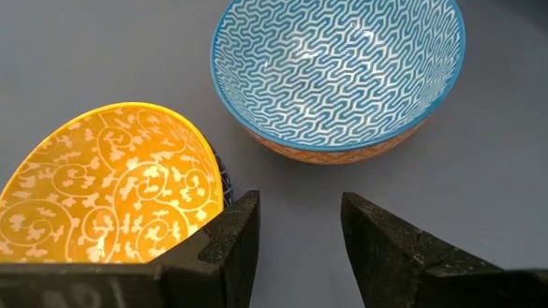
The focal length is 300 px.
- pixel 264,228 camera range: 7 in
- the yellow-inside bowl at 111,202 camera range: 7 in
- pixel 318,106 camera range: 7 in
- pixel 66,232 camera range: 7 in
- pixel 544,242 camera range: 6 in
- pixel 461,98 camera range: 7 in
